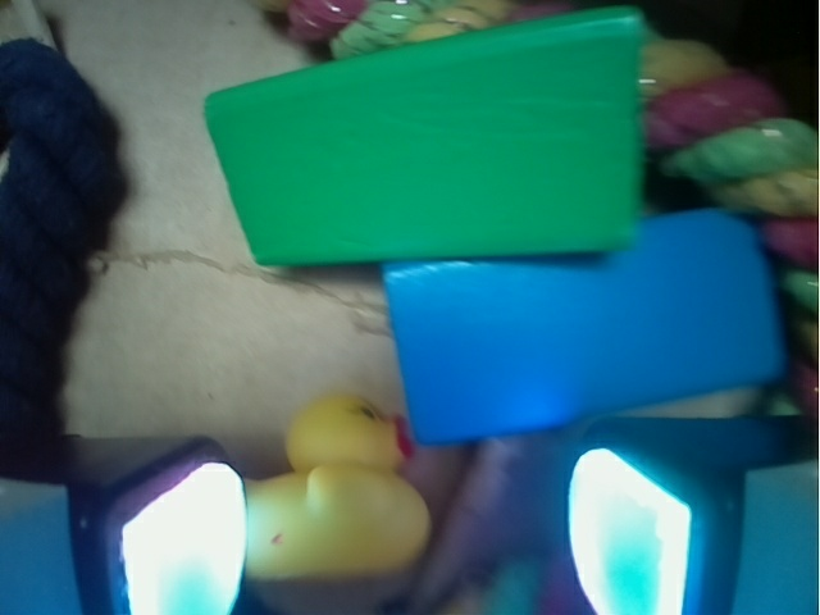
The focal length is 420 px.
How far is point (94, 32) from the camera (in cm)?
8.9
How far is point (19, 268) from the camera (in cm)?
7.6
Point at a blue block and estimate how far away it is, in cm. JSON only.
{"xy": [522, 345], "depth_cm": 6.9}
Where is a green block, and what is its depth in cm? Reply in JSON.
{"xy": [491, 141], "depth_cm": 6.0}
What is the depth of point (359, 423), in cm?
7.5
